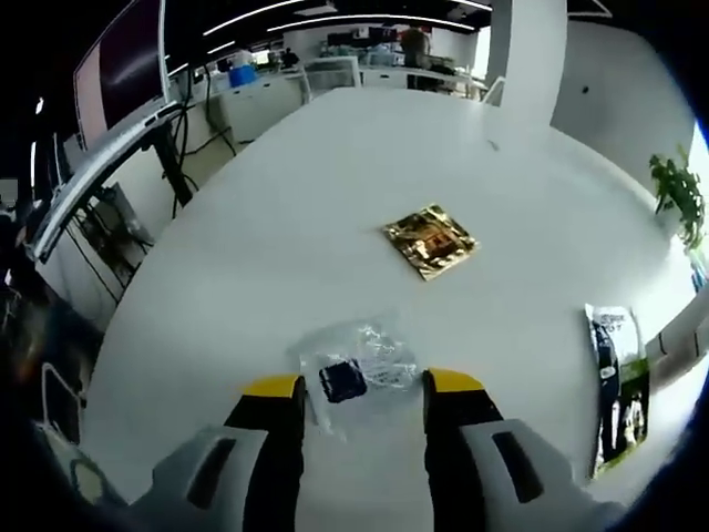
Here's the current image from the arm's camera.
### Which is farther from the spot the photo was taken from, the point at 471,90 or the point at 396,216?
the point at 471,90

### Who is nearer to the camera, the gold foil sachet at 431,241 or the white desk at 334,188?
the gold foil sachet

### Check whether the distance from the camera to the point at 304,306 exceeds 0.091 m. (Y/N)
Y

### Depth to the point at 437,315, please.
around 0.145 m

